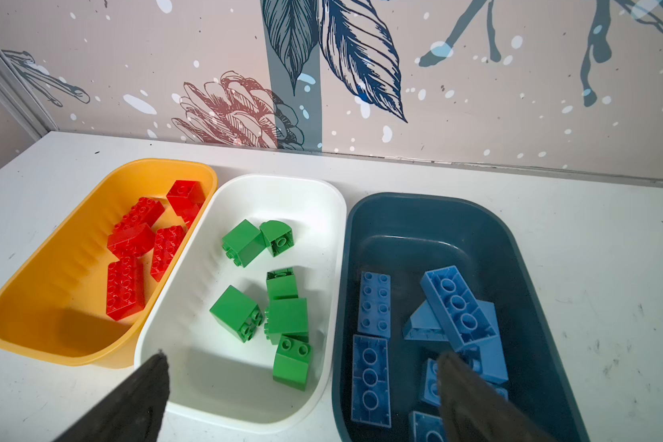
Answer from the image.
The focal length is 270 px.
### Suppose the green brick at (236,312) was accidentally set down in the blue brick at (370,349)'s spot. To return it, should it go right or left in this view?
left

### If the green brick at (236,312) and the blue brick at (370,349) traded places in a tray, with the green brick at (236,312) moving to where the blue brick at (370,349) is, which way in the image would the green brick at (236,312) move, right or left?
right

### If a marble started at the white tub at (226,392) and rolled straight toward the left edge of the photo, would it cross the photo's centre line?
no

